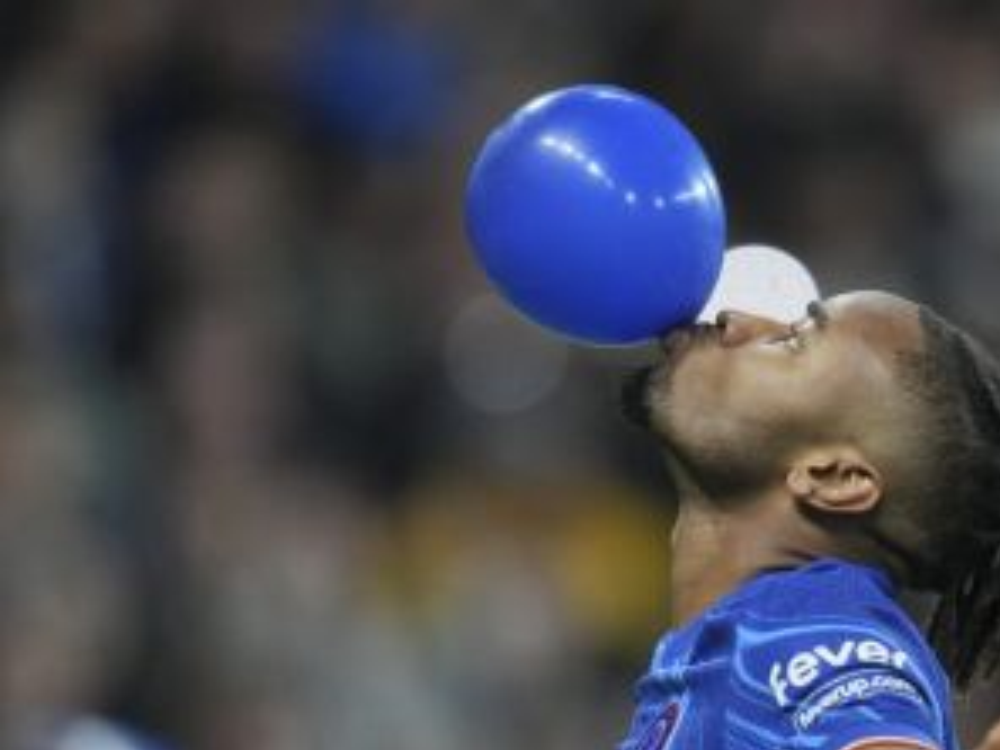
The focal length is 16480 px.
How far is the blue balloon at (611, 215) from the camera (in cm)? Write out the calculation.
Endpoints: (464, 215), (726, 215)
Real size ≈ 19.3 cm
Size in the image = 726 - 464 = 262 px
Depth = focal length · real size / size in the image = 16480 · 19.3 / 262 = 1214.0 cm
